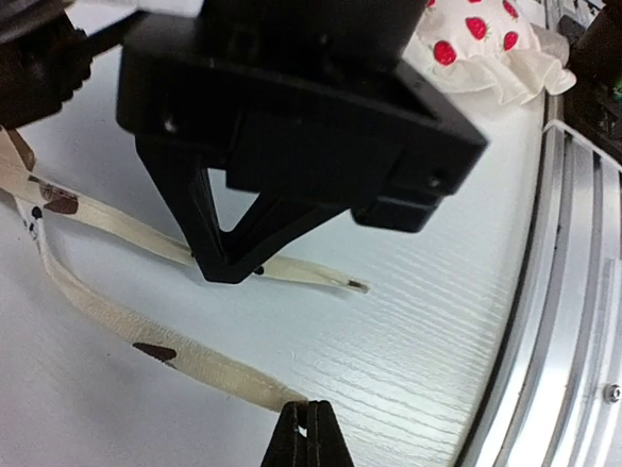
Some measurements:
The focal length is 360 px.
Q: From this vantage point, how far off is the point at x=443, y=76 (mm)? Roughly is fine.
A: 189 millimeters
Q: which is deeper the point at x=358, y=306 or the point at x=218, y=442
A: the point at x=358, y=306
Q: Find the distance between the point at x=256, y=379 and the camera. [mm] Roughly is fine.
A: 141 millimeters
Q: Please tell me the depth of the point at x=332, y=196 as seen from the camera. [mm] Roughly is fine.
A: 65 millimeters
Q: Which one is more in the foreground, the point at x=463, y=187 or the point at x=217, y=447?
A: the point at x=217, y=447
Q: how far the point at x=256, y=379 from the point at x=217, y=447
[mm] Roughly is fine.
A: 36 millimeters
